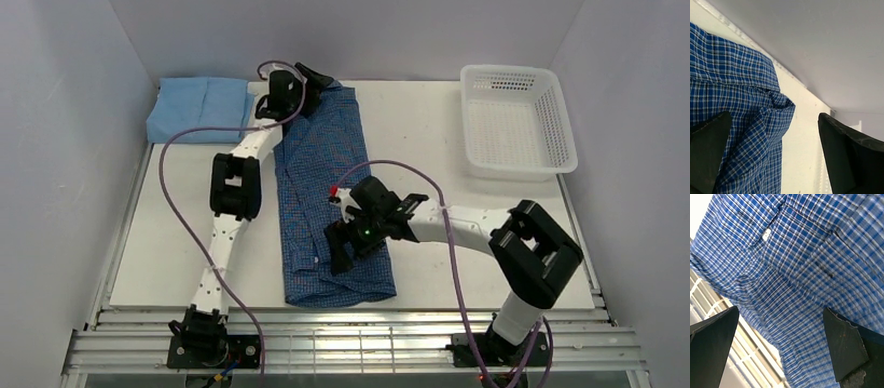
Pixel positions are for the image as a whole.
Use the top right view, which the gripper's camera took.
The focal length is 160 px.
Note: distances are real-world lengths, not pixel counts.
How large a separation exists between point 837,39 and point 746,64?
10.5cm

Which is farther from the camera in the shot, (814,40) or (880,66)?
(880,66)

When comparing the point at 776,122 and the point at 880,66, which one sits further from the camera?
the point at 880,66

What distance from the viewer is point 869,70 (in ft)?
0.853

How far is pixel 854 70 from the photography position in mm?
269

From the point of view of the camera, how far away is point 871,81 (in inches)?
12.20

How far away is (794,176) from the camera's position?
302mm

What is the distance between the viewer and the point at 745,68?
15.2 cm

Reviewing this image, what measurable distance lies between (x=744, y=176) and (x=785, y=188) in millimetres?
150

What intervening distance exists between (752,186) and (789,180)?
134mm

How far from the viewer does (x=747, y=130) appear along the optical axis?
15.6 centimetres

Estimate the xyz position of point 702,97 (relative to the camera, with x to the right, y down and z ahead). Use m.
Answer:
(-0.064, 0.001, 0.120)

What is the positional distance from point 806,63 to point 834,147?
177 mm

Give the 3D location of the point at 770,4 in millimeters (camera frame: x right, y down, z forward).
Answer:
(-14, -80, 139)

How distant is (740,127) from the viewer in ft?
0.514

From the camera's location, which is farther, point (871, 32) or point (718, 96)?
point (871, 32)

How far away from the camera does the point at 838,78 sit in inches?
12.45
